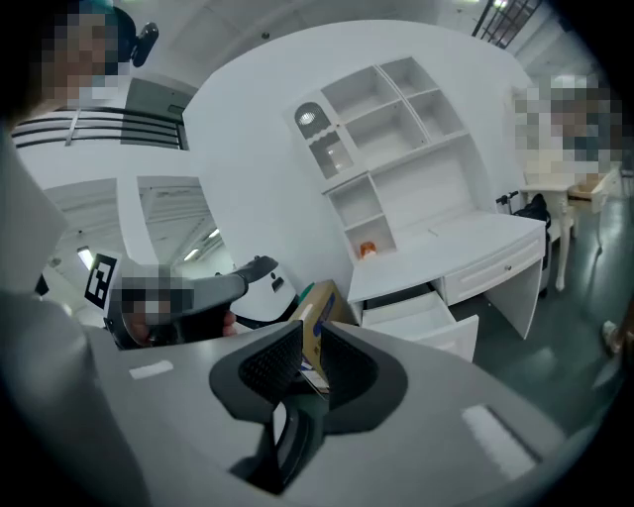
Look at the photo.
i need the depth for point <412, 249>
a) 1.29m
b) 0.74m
b)
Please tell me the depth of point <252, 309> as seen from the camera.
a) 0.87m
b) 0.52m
a)
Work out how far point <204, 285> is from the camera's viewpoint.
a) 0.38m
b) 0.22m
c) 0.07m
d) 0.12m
d)
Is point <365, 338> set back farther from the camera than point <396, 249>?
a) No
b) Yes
a)
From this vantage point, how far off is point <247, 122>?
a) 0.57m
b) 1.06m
b)
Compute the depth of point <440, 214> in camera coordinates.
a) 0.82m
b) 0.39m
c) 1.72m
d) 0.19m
a)
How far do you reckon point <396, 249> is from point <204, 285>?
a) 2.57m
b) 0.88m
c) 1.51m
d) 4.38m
b)
